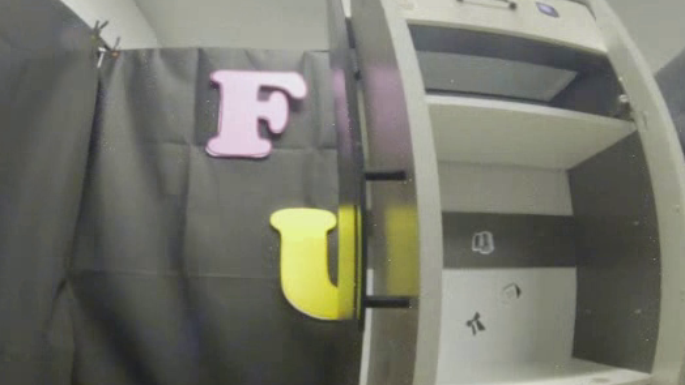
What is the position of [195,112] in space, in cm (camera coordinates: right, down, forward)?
(-42.5, -28.3, 118.8)

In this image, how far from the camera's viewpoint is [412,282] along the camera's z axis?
0.290 meters

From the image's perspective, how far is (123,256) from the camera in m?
0.937

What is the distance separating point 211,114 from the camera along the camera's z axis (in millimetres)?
1201

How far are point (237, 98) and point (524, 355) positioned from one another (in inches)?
43.46

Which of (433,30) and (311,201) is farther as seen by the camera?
(311,201)

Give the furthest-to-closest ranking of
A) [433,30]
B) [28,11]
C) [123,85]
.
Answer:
[123,85]
[28,11]
[433,30]

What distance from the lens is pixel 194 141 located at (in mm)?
1146

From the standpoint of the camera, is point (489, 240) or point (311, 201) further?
point (311, 201)

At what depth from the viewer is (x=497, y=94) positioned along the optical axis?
90.0 centimetres

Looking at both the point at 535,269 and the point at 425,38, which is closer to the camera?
the point at 425,38

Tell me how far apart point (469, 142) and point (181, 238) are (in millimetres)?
736

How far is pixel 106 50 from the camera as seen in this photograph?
1.223 meters

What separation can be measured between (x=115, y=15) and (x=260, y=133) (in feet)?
5.799

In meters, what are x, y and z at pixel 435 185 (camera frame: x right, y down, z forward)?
(0.066, -0.007, 0.289)

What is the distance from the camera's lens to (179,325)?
0.913 metres

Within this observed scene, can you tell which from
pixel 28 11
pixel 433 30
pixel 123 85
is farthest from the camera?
pixel 123 85

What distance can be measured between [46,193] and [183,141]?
1.417ft

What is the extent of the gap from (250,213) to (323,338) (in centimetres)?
41.1

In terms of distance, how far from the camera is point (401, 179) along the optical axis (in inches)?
12.86

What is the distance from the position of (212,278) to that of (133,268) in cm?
20.6

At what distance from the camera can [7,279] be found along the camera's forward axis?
639mm

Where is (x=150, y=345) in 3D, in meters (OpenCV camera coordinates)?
(-0.455, 0.427, 0.878)
